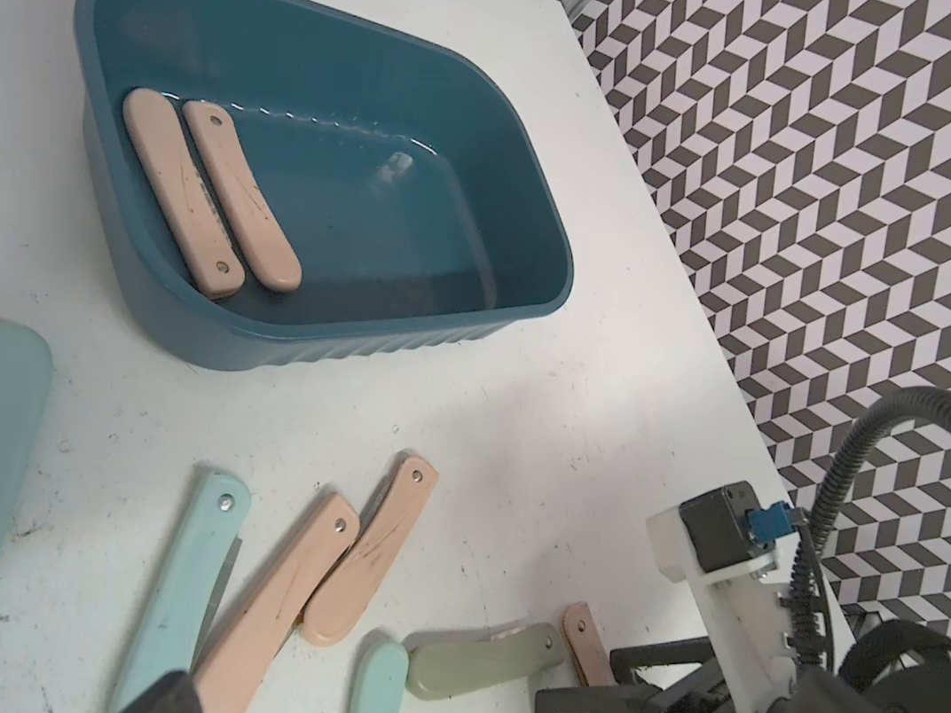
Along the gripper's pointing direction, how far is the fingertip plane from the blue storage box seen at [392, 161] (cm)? about 34.6 cm
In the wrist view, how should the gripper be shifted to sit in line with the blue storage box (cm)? left: 5.0 cm and up: 1.2 cm
